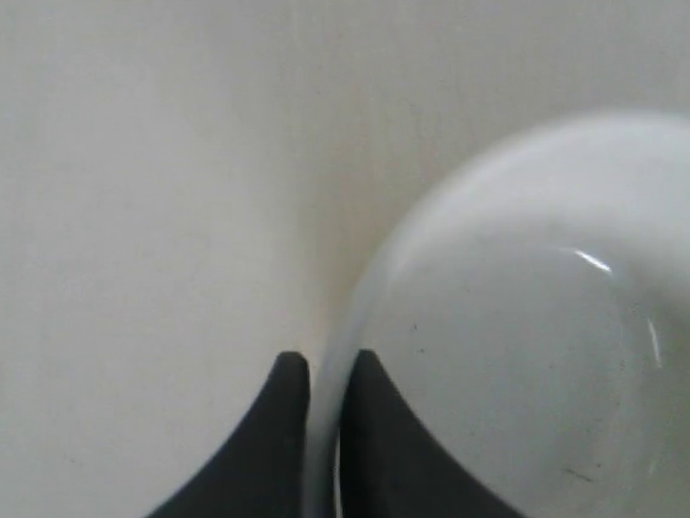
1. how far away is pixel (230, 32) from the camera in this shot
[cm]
Roughly 13.6 cm.
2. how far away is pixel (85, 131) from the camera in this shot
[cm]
Roughly 12.7 cm.
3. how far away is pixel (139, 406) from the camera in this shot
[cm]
Roughly 13.0 cm.
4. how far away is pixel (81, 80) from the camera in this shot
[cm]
Roughly 12.7 cm.
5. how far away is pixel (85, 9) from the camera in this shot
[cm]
Roughly 12.7 cm.
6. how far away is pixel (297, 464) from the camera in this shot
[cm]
Roughly 7.9 cm.
